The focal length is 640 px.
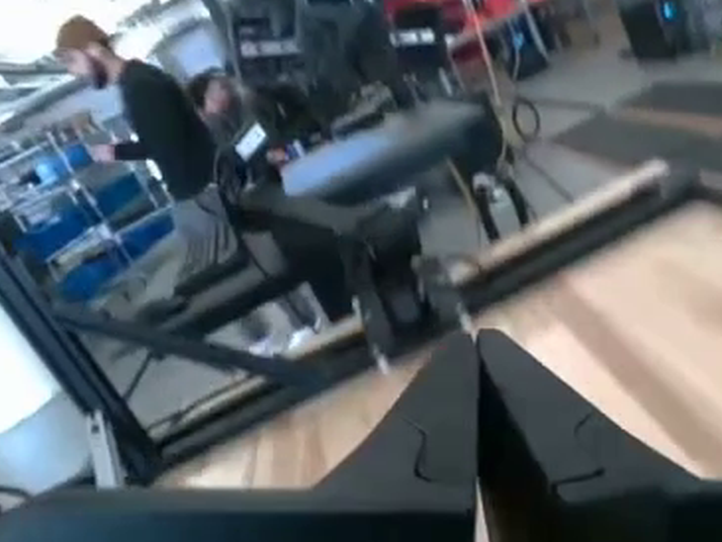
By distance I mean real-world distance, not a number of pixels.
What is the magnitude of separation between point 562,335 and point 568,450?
0.59 meters

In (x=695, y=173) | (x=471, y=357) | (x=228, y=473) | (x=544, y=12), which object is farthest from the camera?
(x=544, y=12)

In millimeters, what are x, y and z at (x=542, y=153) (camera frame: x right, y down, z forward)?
(1286, -830, 4412)

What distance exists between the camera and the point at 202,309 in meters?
1.15

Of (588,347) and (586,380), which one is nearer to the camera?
(586,380)

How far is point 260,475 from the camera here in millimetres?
679

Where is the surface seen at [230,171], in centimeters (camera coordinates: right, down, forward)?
(-17.2, -13.3, 86.4)

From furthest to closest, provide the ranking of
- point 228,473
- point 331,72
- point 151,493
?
point 228,473 → point 331,72 → point 151,493

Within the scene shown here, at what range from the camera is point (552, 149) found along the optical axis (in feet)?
14.47

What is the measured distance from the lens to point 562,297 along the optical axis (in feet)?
2.27

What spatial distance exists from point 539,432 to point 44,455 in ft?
13.34

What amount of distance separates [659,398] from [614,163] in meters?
3.47

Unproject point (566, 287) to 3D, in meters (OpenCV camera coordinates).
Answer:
(0.232, 0.019, 0.706)

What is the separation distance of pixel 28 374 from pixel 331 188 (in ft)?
12.86

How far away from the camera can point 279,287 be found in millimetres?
1178

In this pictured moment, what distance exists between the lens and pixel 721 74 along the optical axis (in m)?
4.12

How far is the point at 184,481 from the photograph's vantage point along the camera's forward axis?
748 mm

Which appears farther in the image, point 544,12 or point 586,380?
point 544,12

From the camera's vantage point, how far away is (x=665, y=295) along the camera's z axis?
1.959 feet

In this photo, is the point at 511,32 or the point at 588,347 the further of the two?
the point at 511,32

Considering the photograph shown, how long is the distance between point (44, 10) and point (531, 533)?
5.29m

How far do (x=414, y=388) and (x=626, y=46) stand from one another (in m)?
5.58

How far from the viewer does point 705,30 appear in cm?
468.6
